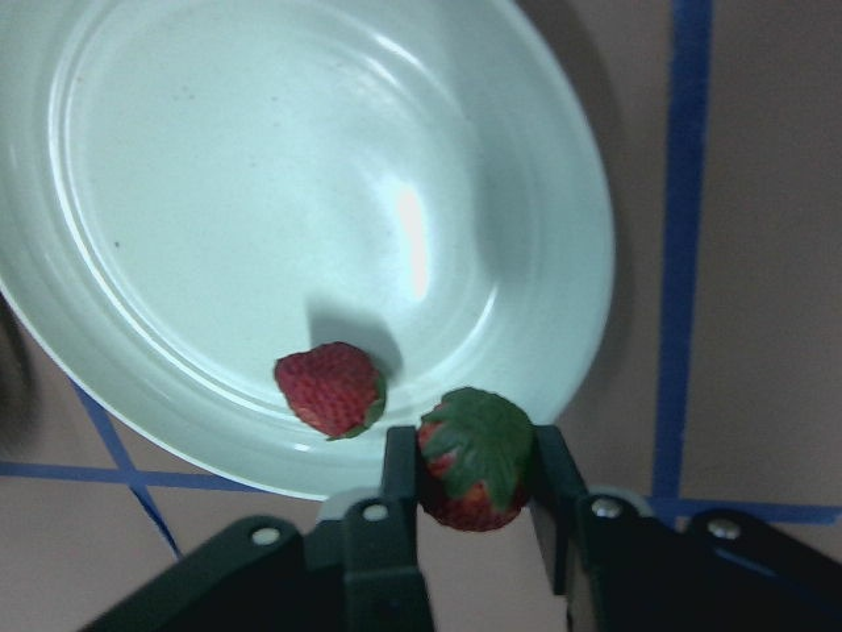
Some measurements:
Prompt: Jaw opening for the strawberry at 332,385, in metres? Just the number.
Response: 0.032

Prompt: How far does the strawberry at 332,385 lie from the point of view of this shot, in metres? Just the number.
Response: 0.205

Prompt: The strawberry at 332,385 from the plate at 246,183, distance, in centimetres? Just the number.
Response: 7.0

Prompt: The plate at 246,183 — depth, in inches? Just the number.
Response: 7.5

